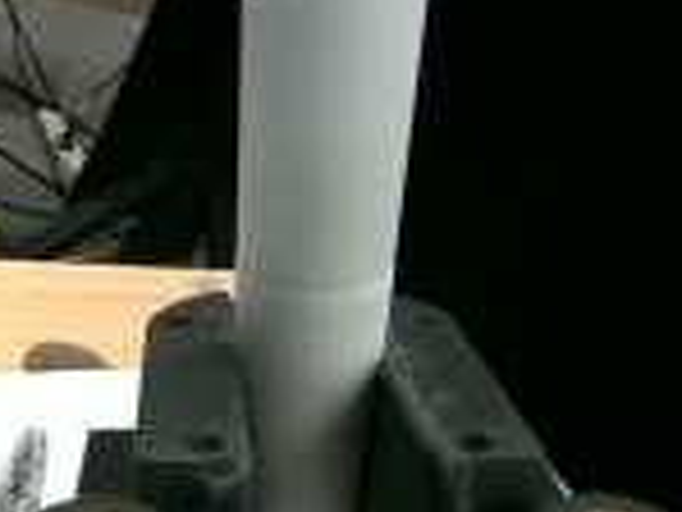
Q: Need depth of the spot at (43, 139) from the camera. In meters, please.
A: 2.028 m or so.
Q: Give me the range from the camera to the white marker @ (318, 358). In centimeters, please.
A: 9.1 cm from the camera.
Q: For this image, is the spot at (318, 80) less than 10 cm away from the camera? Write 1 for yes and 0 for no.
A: 1
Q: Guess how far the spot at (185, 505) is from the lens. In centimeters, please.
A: Maybe 7.6 cm.
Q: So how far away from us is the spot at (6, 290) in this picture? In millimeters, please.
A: I'd estimate 472 mm.
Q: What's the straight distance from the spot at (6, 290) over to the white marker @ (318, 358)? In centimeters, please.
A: Around 41.5 cm, point to point.
